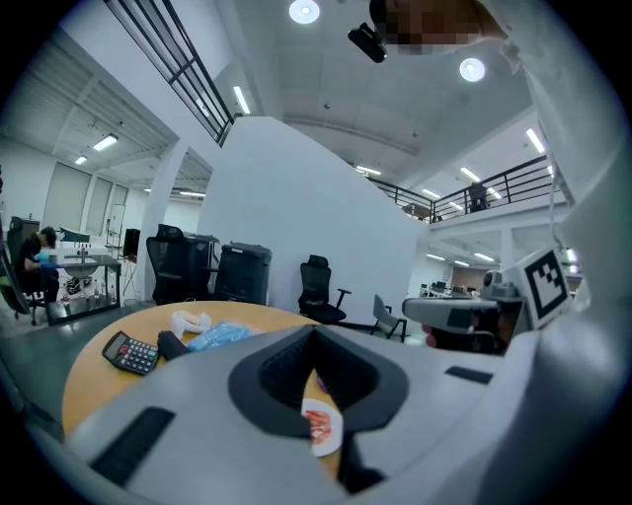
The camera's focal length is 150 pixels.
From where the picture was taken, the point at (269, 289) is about 2184 mm away.
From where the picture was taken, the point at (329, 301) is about 2271 mm away.
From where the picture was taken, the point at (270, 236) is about 2230 mm away.
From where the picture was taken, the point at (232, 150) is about 2231 mm away.
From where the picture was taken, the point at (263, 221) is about 2230 mm away.
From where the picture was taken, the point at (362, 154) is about 4383 mm away.
